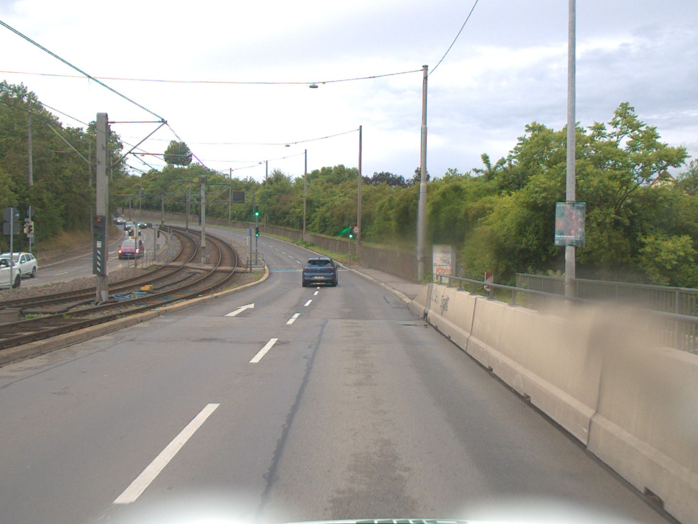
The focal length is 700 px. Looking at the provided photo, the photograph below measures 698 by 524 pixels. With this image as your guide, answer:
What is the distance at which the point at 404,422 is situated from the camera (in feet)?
22.1

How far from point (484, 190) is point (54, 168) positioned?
161 feet

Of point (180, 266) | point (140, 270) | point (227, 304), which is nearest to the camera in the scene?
point (227, 304)

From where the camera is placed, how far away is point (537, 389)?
24.8 feet

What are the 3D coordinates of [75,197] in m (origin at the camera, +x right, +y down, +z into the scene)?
(-28.18, -6.32, 73.66)

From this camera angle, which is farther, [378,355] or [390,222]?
[390,222]

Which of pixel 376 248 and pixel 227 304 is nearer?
pixel 227 304

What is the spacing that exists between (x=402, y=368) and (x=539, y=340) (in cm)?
261

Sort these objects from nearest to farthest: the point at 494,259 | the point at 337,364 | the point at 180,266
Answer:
the point at 337,364 → the point at 494,259 → the point at 180,266

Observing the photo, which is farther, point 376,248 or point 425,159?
point 376,248

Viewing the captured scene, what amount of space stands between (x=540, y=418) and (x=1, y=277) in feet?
99.3

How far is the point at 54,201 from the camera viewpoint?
64094 millimetres

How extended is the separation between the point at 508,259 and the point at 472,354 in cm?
1334

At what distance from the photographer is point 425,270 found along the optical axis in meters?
37.9

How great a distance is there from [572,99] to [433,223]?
27.3m

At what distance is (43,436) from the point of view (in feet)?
20.1

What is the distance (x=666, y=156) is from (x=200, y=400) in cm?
1712

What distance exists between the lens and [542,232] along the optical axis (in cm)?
2370

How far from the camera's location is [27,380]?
872 centimetres

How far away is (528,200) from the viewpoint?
2299 centimetres

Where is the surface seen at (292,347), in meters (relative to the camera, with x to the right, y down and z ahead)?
(-0.97, 1.39, 12.10)

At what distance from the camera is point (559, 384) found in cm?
698

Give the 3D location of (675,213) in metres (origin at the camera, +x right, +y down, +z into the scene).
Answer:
(11.05, -1.55, 23.42)
